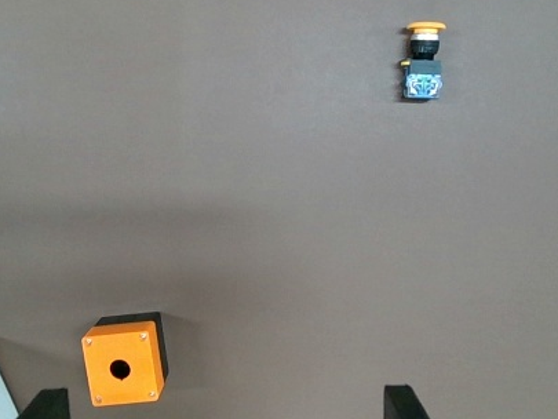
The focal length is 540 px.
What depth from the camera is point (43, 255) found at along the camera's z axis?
23.72 inches

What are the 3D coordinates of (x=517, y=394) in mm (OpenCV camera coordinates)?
(278, 216, 630)

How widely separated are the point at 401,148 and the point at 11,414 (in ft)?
1.79

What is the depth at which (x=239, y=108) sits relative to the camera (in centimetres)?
57.9

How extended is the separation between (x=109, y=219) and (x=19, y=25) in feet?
0.76

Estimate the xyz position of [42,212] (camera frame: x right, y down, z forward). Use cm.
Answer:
(-26.9, 0.4, 59.5)

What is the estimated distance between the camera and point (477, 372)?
62.5 cm

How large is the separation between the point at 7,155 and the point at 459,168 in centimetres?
50.3

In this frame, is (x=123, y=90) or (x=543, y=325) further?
(x=543, y=325)

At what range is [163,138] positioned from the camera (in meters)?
0.58

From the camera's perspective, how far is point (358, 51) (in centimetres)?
57.0

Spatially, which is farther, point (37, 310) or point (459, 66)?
point (37, 310)

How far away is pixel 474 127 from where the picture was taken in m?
0.58

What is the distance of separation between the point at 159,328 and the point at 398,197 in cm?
30.6

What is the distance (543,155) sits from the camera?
1.928ft

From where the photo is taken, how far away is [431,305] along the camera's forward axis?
0.61m

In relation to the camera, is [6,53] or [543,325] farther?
[543,325]

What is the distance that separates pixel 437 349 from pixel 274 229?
0.768ft

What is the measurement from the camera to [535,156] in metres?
0.59

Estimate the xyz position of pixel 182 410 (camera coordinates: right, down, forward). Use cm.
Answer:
(-11.5, 23.8, 63.1)

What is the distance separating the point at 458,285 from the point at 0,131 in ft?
1.78
